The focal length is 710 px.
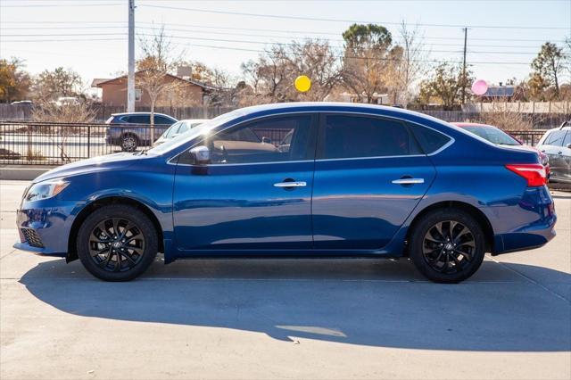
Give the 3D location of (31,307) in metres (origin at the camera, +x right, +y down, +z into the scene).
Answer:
(-2.16, 1.00, 6.08)

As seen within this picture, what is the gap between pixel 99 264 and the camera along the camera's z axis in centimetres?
683

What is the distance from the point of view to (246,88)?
55.8m

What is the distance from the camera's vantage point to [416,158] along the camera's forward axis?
272 inches

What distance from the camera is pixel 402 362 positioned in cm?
489

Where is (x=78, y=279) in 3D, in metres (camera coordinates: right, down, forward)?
(-2.05, 0.88, 7.05)

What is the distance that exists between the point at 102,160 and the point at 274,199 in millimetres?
1779

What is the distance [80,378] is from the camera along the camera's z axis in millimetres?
4566

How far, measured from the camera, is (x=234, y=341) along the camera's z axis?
5.27 m

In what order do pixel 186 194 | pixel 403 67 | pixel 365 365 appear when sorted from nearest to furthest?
1. pixel 365 365
2. pixel 186 194
3. pixel 403 67

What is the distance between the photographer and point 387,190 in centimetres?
679

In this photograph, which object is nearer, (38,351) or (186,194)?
(38,351)

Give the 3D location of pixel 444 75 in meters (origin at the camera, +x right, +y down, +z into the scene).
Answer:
(13.68, -9.85, 61.38)

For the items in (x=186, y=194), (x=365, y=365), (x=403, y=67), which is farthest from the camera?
(x=403, y=67)

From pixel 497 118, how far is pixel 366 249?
79.0 feet

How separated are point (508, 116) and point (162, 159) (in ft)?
82.5

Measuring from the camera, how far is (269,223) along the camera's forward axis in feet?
22.1

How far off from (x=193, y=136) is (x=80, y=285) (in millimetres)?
1786

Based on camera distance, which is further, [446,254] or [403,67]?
[403,67]

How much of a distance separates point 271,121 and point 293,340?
2437mm

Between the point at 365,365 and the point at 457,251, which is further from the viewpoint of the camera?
the point at 457,251

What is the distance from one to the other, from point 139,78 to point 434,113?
20.8 meters

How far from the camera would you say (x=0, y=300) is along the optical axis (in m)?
6.27
